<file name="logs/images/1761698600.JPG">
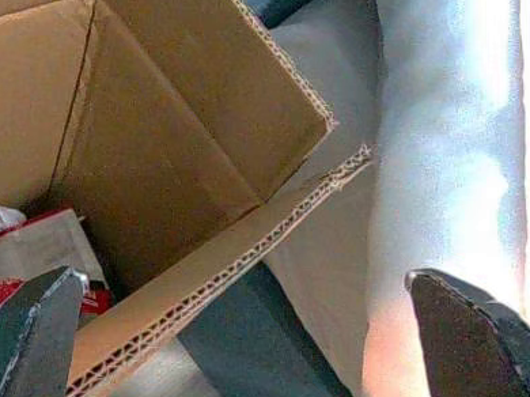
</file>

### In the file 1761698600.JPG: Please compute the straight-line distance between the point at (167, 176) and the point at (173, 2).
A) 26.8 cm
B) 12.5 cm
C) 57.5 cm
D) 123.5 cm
B)

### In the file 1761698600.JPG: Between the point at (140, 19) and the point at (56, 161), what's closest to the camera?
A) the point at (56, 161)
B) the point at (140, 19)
B)

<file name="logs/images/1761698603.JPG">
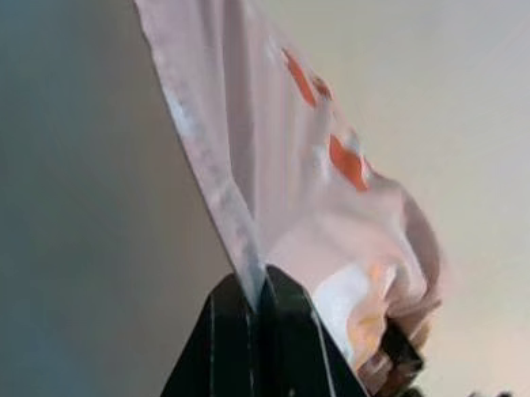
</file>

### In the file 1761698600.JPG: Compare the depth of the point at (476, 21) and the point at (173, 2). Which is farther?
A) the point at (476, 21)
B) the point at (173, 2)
B)

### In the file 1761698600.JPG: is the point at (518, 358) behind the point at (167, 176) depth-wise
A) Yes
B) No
B)

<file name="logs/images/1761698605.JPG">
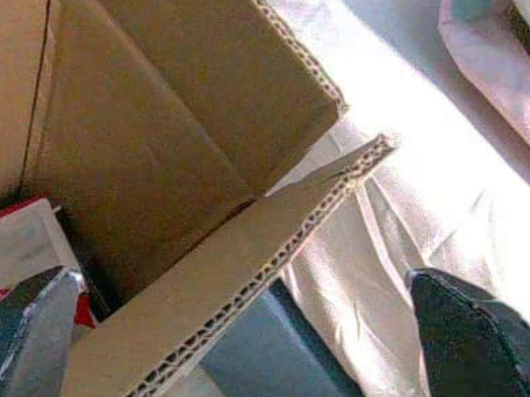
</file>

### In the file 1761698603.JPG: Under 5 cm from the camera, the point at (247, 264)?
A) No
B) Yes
A)

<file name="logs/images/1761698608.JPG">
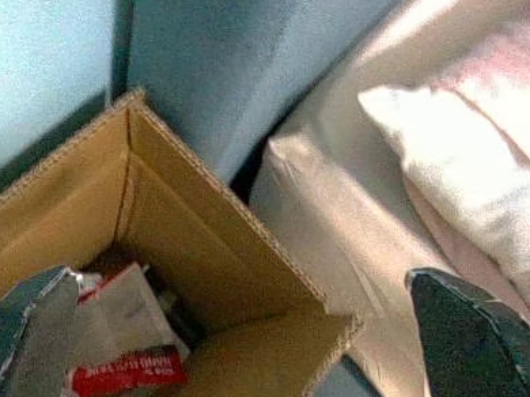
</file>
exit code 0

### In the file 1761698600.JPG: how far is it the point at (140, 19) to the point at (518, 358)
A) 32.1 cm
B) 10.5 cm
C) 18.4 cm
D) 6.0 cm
A)

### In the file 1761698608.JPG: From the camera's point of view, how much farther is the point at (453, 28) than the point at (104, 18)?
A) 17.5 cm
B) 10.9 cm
A)

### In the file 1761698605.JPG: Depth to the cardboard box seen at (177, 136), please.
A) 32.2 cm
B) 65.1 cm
A)

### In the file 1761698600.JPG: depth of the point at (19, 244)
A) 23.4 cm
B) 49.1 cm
B)

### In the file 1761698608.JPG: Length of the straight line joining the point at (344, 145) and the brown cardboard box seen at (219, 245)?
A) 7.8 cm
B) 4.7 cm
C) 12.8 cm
C)

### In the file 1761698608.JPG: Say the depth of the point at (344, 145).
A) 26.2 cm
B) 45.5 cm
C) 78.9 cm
B)

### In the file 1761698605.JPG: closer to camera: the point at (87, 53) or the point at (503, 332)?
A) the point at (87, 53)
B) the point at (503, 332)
B)

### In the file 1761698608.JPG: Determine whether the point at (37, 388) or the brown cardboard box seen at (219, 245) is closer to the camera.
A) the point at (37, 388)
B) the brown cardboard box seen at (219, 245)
A)

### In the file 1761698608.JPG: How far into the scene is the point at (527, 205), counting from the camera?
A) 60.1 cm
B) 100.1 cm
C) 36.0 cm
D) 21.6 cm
C)

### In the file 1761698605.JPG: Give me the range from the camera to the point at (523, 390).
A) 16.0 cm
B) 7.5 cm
B)

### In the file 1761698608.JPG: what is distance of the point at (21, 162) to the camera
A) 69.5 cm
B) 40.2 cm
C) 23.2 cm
B)

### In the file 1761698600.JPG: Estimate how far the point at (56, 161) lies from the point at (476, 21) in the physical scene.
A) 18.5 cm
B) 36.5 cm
B)

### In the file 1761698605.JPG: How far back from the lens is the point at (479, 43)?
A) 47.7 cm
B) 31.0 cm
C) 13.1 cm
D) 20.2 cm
B)

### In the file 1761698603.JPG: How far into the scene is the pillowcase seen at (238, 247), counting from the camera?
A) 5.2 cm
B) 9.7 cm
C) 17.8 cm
B)

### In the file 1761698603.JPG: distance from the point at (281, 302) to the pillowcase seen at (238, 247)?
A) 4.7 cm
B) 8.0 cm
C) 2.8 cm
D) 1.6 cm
D)

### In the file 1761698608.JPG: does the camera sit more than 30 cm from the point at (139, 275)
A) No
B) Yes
B)

